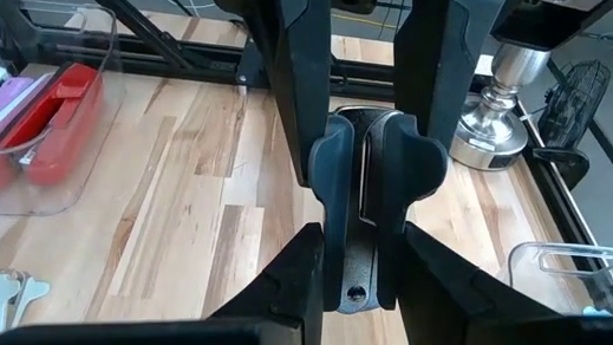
Along the viewing direction, how far away is the dark staple remover at (362, 214)?
1. 17.0 centimeters
2. 9.6 centimeters
3. 5.4 centimeters
4. 30.2 centimeters
Answer:
2
Verify: the spot at (19, 298) has smaller depth from the camera than the spot at (41, 79).
1. No
2. Yes
Answer:
2
Could you estimate how far the spot at (203, 143) is from the camera?
1. 32.9 centimeters
2. 49.7 centimeters
Answer:
2
